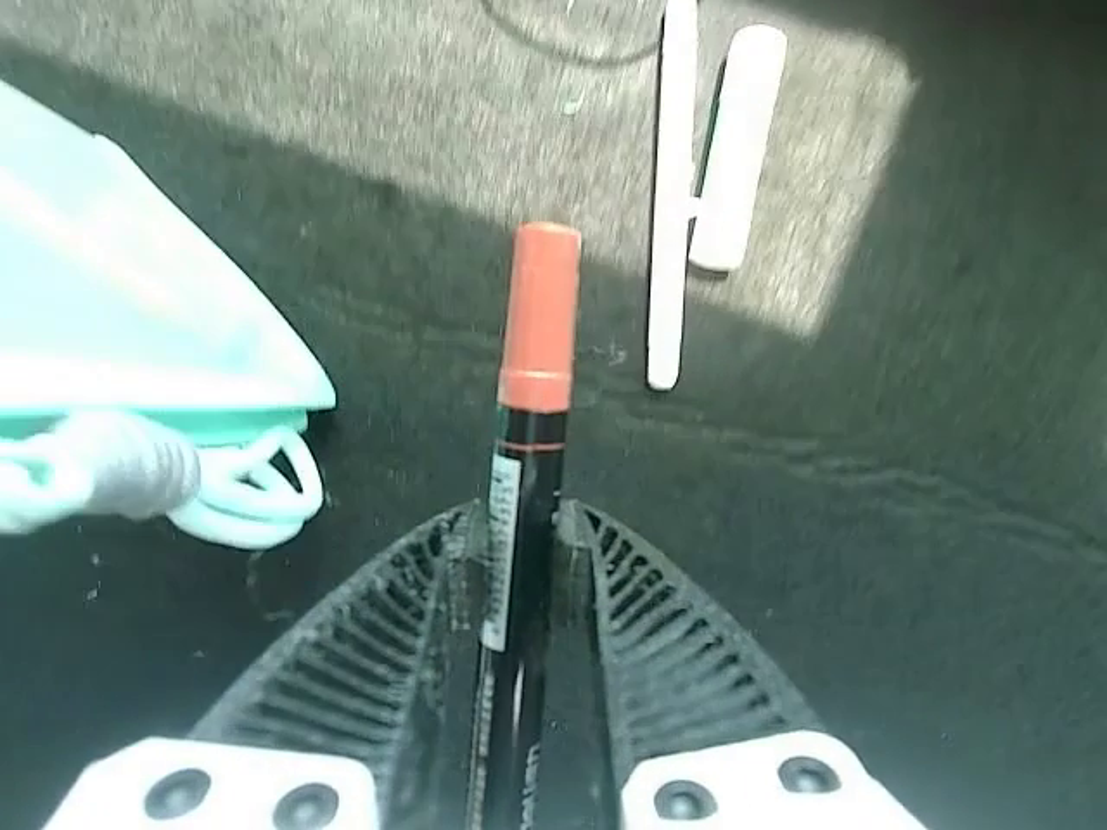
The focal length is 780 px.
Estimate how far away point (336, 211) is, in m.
0.296
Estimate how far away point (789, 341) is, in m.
0.307
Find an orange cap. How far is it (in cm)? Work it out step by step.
Location: (540, 327)
Opposite edges: (532, 411), (552, 223)
Span in the image = √((552 - 532)² + (411 - 223)²) = 189 px
Actual span ≈ 3.3 cm
Distance from the camera = focal length × actual span / span in the image = 780 × 3.3 / 189 = 13.6 cm
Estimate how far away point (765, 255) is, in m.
0.308
